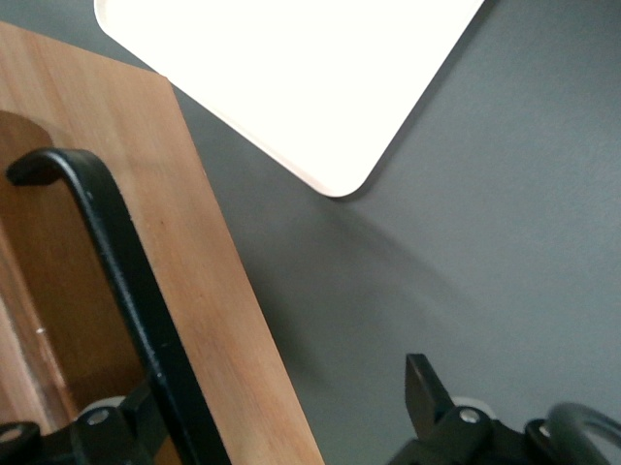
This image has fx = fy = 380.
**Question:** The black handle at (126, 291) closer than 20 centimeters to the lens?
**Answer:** yes

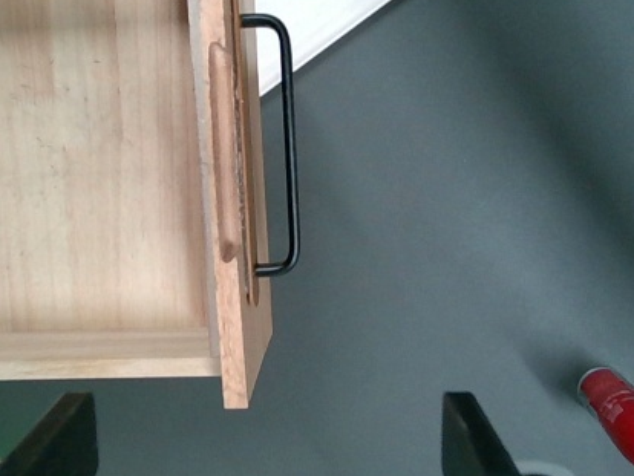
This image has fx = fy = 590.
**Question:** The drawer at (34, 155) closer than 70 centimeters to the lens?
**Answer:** yes

